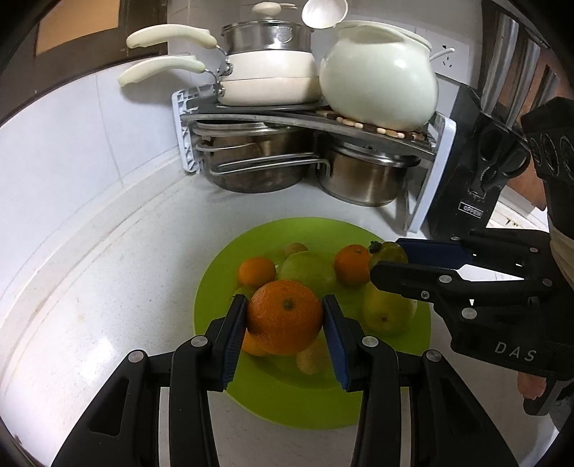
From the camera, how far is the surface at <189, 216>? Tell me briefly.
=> The surface at <189, 216> lies at roughly 30 cm from the camera.
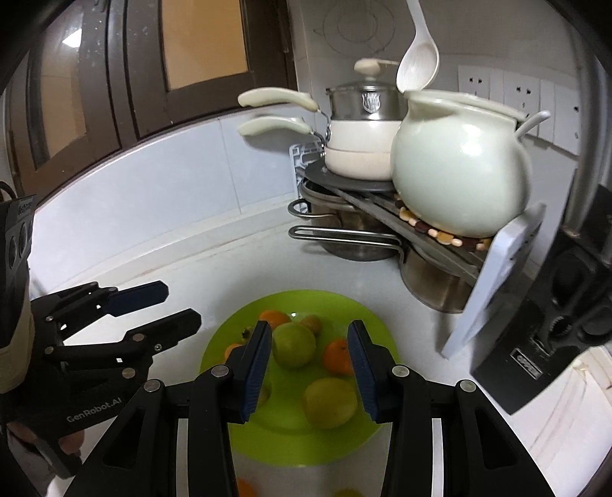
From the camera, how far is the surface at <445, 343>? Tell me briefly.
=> The surface at <445, 343> lies at roughly 25 cm from the camera.
